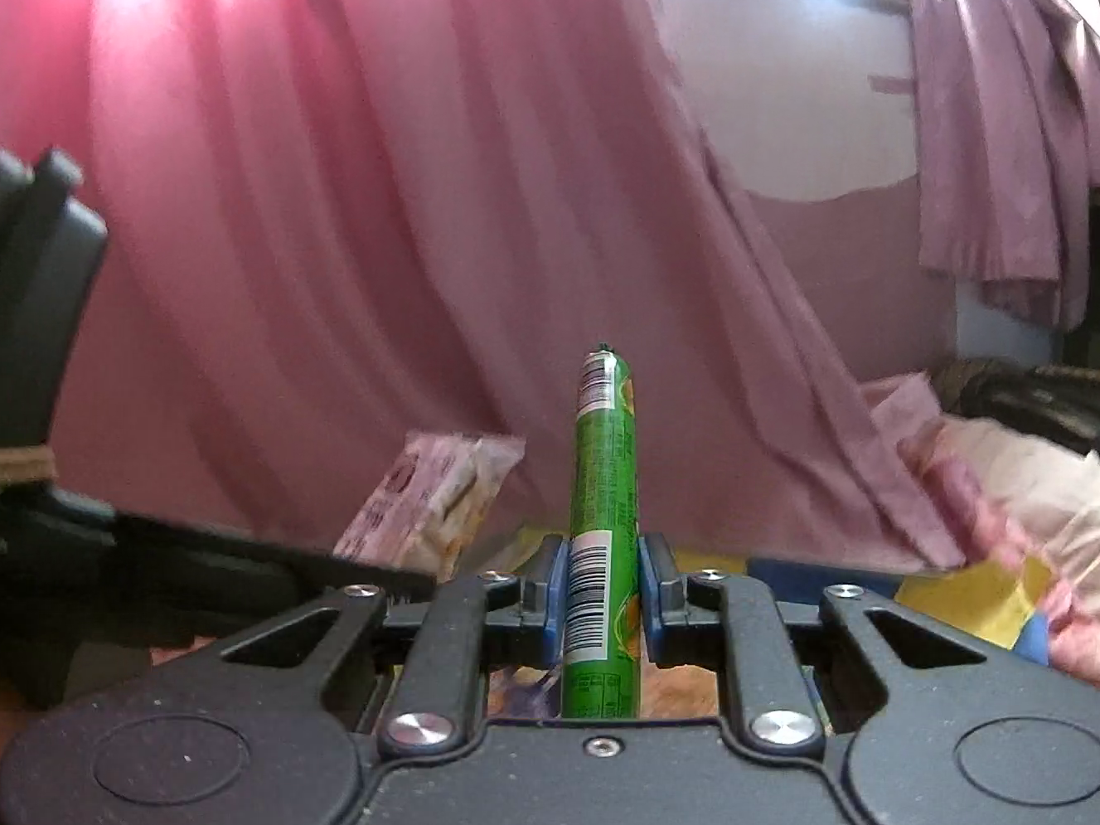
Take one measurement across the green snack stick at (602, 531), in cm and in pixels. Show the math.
Actual span: about 1.6 cm
Opposite edges: (569, 531), (639, 533)
Apparent span = sqrt((639 - 569)^2 + (533 - 531)^2) = 70 px
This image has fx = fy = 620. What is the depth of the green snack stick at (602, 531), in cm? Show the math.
Depth = focal length * actual span / apparent span = 620 * 1.6 / 70 = 14.2 cm
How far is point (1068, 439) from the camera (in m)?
0.409
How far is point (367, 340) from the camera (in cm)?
50.7
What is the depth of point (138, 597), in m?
0.086
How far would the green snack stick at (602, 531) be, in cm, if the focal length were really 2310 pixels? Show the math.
Depth = focal length * actual span / apparent span = 2310 * 1.6 / 70 = 52.8 cm
